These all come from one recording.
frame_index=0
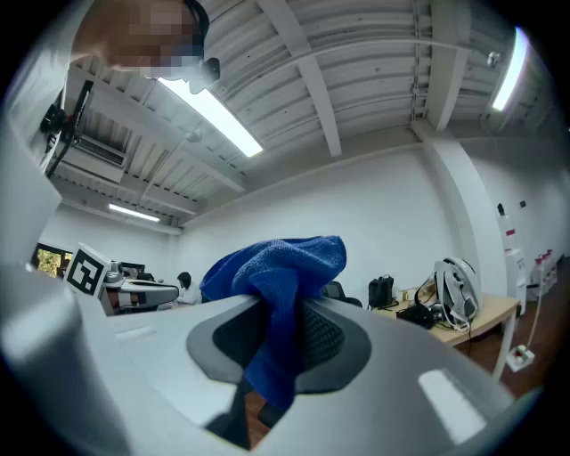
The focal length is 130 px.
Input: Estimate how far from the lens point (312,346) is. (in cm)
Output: 7.5 cm
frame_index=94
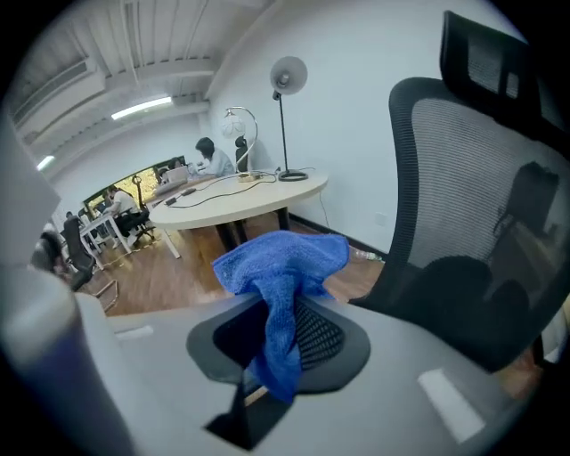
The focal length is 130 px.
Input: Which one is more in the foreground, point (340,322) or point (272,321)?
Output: point (340,322)
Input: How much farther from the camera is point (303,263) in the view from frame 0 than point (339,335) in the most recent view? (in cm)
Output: 4.3 cm
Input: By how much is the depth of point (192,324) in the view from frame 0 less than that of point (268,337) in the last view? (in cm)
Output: 4.0 cm
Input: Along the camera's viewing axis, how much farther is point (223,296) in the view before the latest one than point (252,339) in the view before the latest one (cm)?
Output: 2.5 cm
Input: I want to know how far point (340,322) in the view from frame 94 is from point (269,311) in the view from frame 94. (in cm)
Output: 5.2 cm
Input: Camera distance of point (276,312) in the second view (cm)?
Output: 8.6 cm
